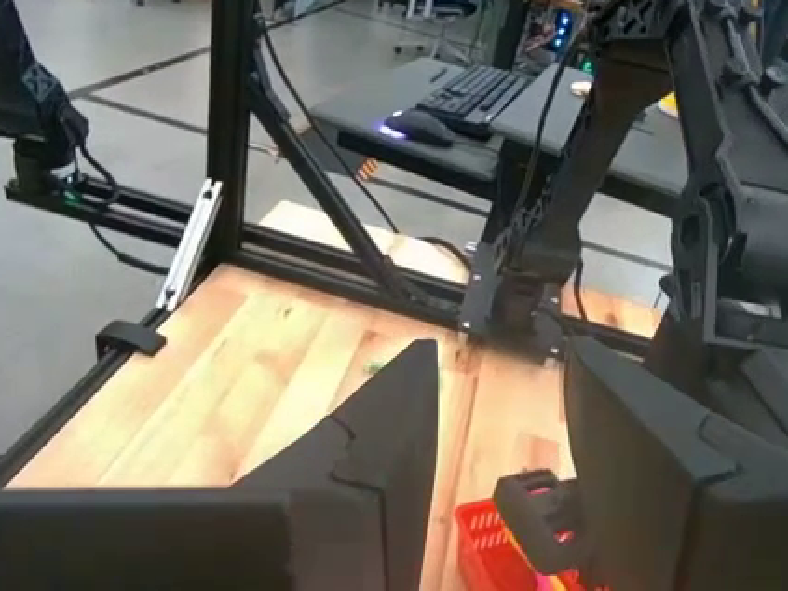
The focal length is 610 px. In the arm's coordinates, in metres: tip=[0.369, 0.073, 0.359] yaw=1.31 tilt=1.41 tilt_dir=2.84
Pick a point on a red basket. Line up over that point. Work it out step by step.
Red basket: pixel (492, 563)
Where the gripper would land: below the picture
Gap right in the picture ≈ 0.107 m
Gap up in the picture ≈ 0.198 m
Picture right, in the arm's axes = (cos(yaw), sin(yaw)) = (cos(1.31), sin(1.31)) = (0.258, 0.966)
Picture up, in the arm's axes = (-sin(yaw), cos(yaw)) = (-0.966, 0.258)
Move = gap right × picture right + gap up × picture up = 0.107 × (0.258, 0.966) + 0.198 × (-0.966, 0.258) = (-0.164, 0.154) m
Goal = tip + move = (0.369, 0.073) + (-0.164, 0.154) = (0.205, 0.227) m
Length of the move = √((-0.164)² + 0.154²) = 0.225 m
Lined up to begin with (within 0.02 m)? 0.225 ≥ 0.02, so no
